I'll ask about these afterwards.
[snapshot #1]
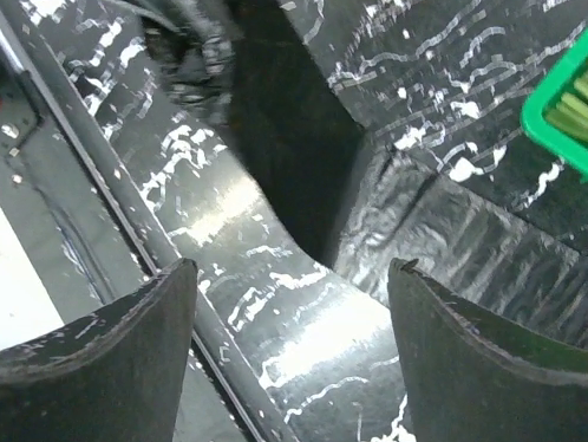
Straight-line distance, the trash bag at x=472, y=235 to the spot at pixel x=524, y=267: 4cm.
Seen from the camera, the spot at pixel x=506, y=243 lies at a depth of 35cm.
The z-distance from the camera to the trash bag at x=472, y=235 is 36cm.
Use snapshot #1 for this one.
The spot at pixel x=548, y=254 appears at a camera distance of 34cm.
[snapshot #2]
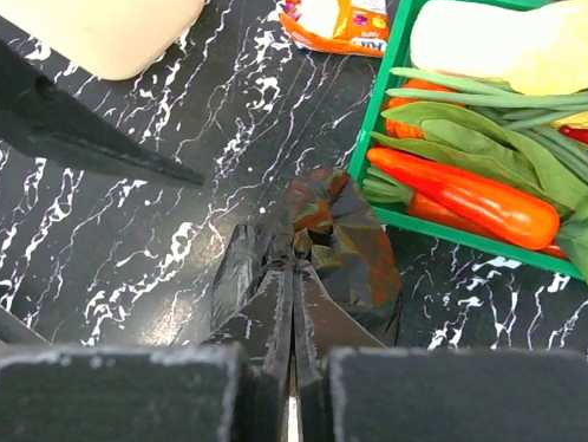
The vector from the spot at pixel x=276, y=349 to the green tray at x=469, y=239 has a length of 37cm.
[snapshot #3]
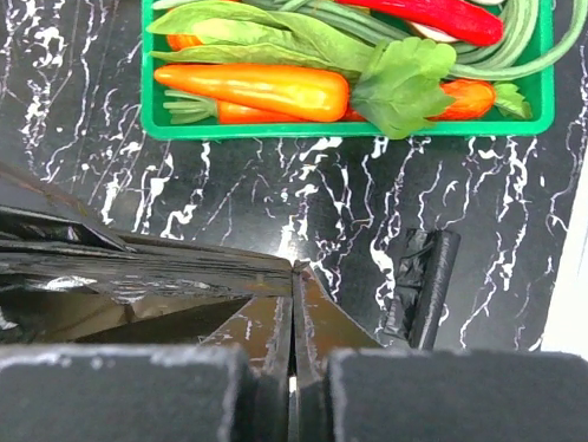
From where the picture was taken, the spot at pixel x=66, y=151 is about 49cm away.
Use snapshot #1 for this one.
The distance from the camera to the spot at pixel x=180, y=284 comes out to 13cm.
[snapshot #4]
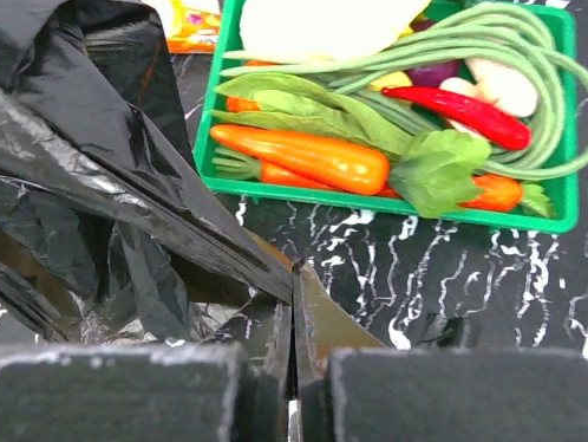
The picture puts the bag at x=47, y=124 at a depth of 9cm.
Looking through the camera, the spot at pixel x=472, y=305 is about 48cm away.
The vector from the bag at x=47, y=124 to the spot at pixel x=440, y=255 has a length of 45cm.
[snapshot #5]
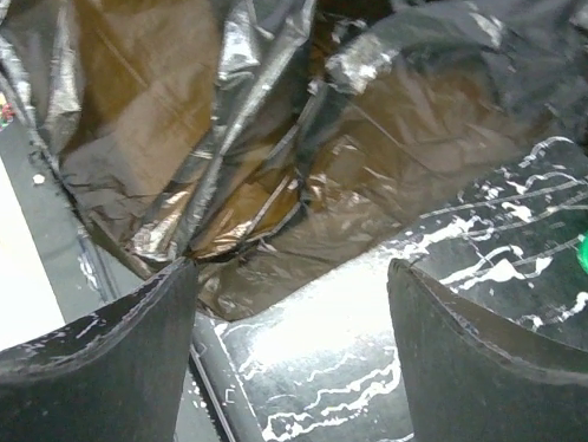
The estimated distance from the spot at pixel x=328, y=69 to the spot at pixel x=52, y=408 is 8cm.
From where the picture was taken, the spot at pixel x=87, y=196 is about 16cm away.
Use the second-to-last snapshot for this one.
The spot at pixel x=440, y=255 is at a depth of 49cm.
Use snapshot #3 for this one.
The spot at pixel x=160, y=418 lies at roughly 4cm from the camera.
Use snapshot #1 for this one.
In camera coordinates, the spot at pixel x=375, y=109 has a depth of 39cm.
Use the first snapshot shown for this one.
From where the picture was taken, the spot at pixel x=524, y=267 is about 35cm away.
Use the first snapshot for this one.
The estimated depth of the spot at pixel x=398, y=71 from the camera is 38cm.
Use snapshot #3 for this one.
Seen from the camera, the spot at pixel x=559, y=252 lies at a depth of 47cm.
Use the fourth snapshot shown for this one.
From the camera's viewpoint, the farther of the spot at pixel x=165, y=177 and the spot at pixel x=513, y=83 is the spot at pixel x=513, y=83.
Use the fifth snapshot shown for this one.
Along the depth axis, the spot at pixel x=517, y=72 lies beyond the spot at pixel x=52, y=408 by 4cm.
